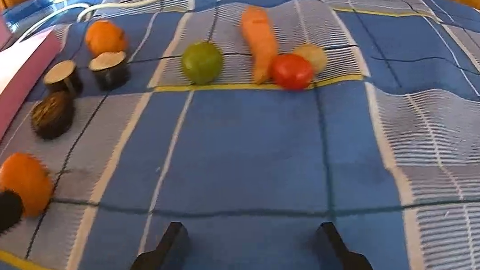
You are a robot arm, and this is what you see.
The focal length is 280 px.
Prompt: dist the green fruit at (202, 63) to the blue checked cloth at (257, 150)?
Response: 82mm

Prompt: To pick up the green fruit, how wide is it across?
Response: 33mm

